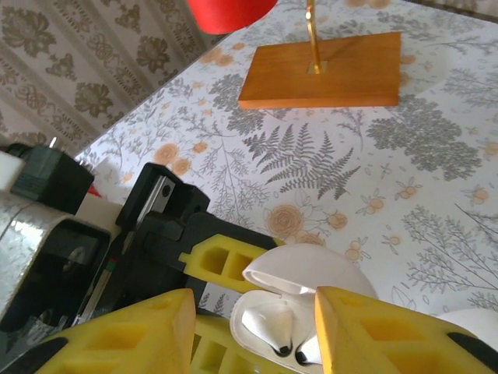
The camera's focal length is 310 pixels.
**Give a pixel on a gold stem, and its distance along the optical axis in inches.**
(x=313, y=37), 15.1 inches

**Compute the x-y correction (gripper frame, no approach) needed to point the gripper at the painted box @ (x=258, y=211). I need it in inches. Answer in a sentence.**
I don't see any painted box in this image.

**Say the move that gets the fingers lined up with the earbuds @ (x=273, y=331). I need it in inches. Answer in a sentence.**
Lining up the fingers on the earbuds @ (x=273, y=331) means moving them 0.3 inches to the right and 0.7 inches down.

